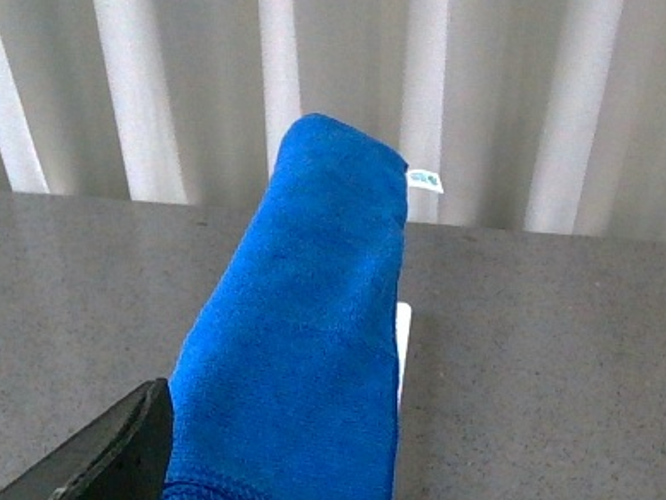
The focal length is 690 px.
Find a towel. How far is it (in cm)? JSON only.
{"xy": [298, 341], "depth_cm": 31.6}
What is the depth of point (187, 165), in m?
0.728
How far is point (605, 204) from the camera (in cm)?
72.0
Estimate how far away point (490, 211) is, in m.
0.745
